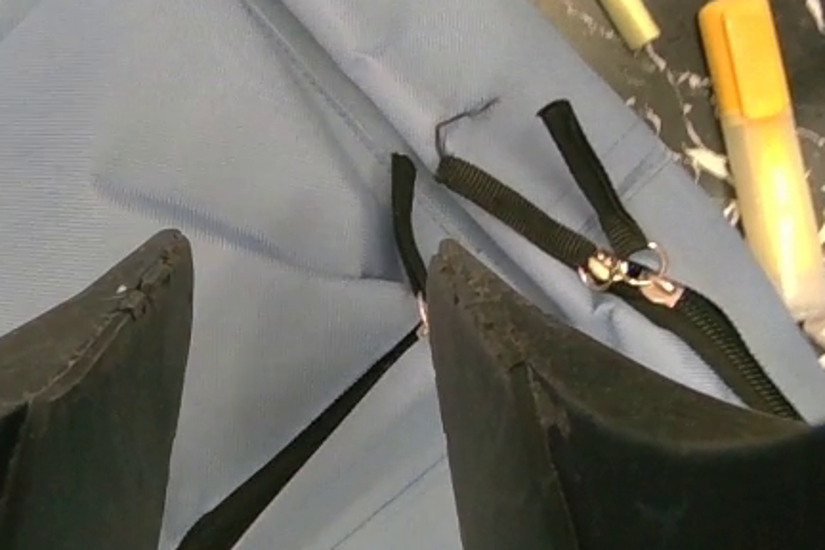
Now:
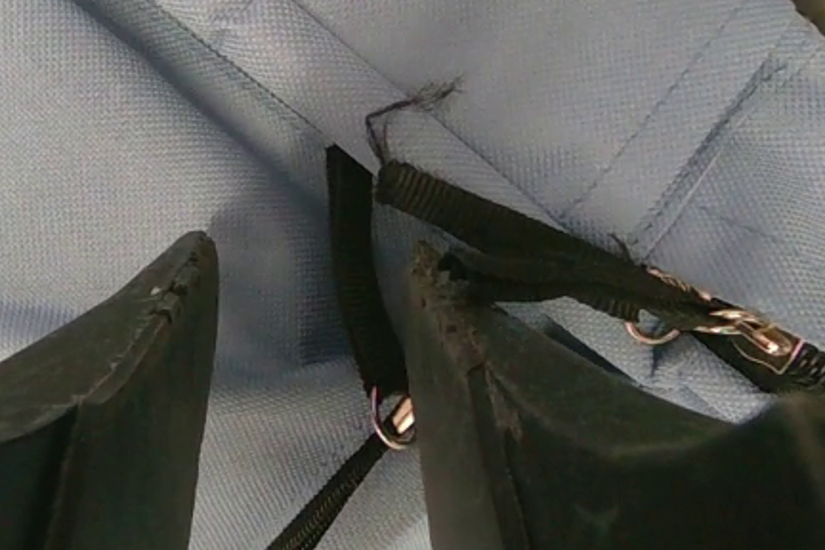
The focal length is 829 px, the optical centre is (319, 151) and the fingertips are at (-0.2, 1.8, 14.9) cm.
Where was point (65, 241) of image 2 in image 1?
[219, 170]
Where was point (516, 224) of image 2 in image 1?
[522, 199]
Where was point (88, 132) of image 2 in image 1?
[254, 105]
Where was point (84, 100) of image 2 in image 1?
[257, 83]
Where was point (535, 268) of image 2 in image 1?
[534, 223]
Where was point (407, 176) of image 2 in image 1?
[458, 165]
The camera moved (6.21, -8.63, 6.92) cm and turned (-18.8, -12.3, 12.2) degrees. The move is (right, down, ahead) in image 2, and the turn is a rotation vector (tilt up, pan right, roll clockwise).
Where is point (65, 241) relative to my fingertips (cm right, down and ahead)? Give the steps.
Match in image 1: (219, 170)
Lens distortion: small
Without the rotation = (219, 170) rotated by (18.8, 12.3, -12.2) degrees = (374, -106)
Disparity in y = -106 − 241 = -347 px
Pixels from centre = -106 − 151 = -257 px
Depth = (focal length × move down − pixels from centre × move ahead) ÷ disparity = (829 × (-8.63) − (-257) × 6.92) ÷ (-347) = (-7154.27 − (-1778.44)) ÷ (-347) = -5375.83 ÷ (-347) = 15.5 cm
Right of the camera = (x − centre x) × depth ÷ focal length = (65 − 319) × 15.5 ÷ 829 = -4.7 cm
Down from the camera = (y − centre y) × depth ÷ focal length = (241 − 151) × 15.5 ÷ 829 = 1.7 cm
Offset = (right, down, depth) − fingertips = (-4.7, 1.7, 15.5) − (-0.2, 1.8, 14.9) = (-4.5, -0.1, 0.6) cm
Between the fingers? maybe
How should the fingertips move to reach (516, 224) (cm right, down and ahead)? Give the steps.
Match in image 1: (522, 199)
Lens distortion: small
Without the rotation = (522, 199) rotated by (18.8, 12.3, -12.2) degrees = (715, -157)
Disparity in y = -157 − 224 = -381 px
Pixels from centre = -157 − 151 = -308 px
Depth = (focal length × move down − pixels from centre × move ahead) ÷ disparity = (829 × (-8.63) − (-308) × 6.92) ÷ (-381) = (-7154.27 − (-2131.36)) ÷ (-381) = -5022.91 ÷ (-381) = 13.2 cm
Right of the camera = (x − centre x) × depth ÷ focal length = (516 − 319) × 13.2 ÷ 829 = 3.1 cm
Down from the camera = (y − centre y) × depth ÷ focal length = (224 − 151) × 13.2 ÷ 829 = 1.2 cm
Offset = (right, down, depth) − fingertips = (3.1, 1.2, 13.2) − (-0.2, 1.8, 14.9) = (3.3, -0.6, -1.7) cm
Between the fingers? maybe
